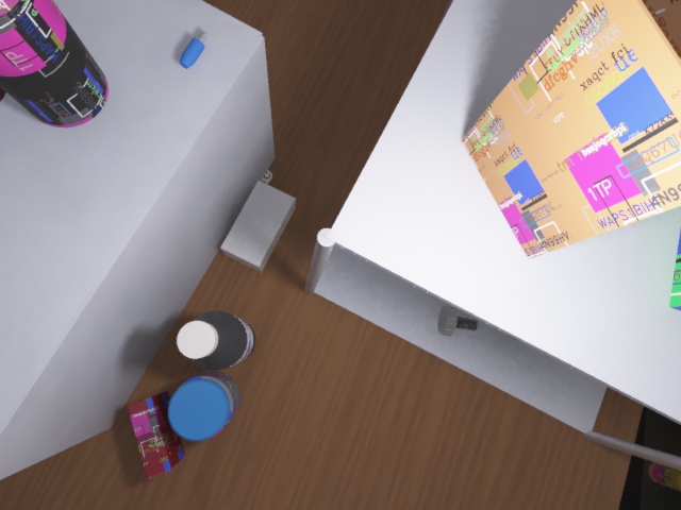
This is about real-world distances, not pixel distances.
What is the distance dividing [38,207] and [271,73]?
42.1 cm

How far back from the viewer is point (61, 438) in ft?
1.380

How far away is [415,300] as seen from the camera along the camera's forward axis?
2.034 feet

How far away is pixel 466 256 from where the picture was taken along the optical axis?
1.031 ft

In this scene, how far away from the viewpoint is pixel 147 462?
1.612 ft

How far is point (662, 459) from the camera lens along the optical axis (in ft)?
1.583

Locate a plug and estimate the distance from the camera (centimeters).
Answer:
(193, 51), 37.0 centimeters

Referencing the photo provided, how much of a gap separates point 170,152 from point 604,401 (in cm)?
63.7

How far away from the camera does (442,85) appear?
13.31 inches

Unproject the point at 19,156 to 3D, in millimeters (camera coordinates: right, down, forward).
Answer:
(-248, -76, 350)

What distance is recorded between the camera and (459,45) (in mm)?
346

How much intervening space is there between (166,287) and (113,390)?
129 mm

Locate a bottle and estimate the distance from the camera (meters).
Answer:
[223, 340], 0.412 meters

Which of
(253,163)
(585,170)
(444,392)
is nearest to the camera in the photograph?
(585,170)

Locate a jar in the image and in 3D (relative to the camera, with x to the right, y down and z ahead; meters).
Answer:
[203,406], at (-0.144, 0.160, 0.477)

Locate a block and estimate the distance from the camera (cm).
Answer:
[259, 225], 57.7 cm

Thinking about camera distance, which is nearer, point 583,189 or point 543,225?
point 583,189

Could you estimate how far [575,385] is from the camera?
2.036 feet

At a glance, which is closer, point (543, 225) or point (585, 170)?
point (585, 170)

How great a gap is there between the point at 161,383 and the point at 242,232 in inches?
8.53

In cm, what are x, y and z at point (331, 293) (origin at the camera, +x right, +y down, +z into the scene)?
(-1.2, 5.2, 60.9)
